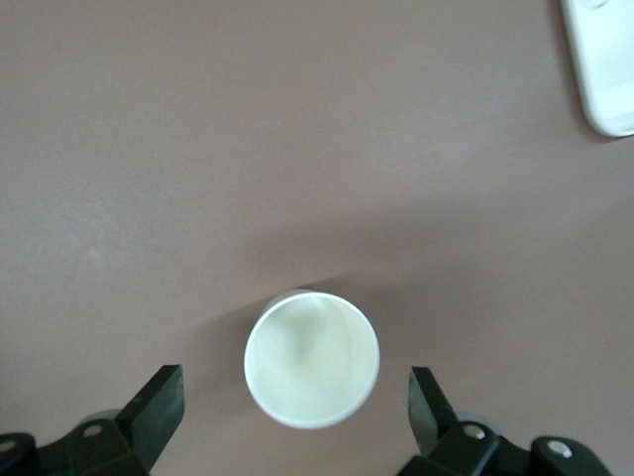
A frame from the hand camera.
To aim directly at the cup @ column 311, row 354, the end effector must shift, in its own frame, down.
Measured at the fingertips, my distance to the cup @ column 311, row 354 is 5.1 in.
